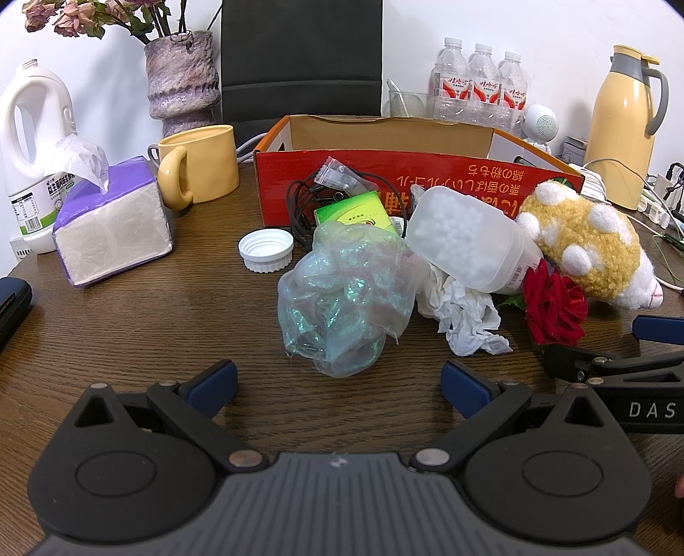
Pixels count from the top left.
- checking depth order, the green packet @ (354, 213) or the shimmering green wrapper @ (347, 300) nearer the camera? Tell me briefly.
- Looks like the shimmering green wrapper.
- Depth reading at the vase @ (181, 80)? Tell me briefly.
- 0.382 m, roughly.
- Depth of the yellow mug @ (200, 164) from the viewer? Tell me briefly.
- About 0.305 m from the camera.
